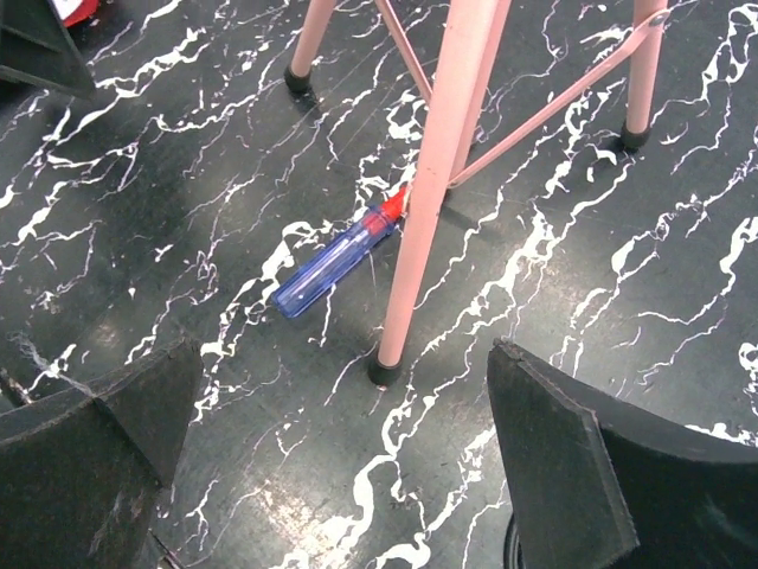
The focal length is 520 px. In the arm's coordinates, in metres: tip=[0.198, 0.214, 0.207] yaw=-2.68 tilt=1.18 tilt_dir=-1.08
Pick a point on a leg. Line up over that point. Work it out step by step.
Leg: at (468, 32)
Spot straight below the gripper: (372, 407)
Gap right in the picture ~ 0.040 m
Gap up in the picture ~ 0.090 m
Picture right, in the arm's axes = (cos(yaw), sin(yaw)) = (cos(-2.68), sin(-2.68)) = (-0.895, -0.445)
Picture up, in the arm's axes = (-sin(yaw), cos(yaw)) = (0.445, -0.895)
Move = gap right * picture right + gap up * picture up = 0.040 * (-0.895, -0.445) + 0.090 * (0.445, -0.895) = (0.004, -0.098) m
Target = tip + move = (0.198, 0.214) + (0.004, -0.098) = (0.202, 0.116) m
Distance to move = sqrt(0.004**2 + (-0.098)**2) = 0.098 m
Lined up before the move (within 0.02 m)? 0.098 >= 0.02, so no
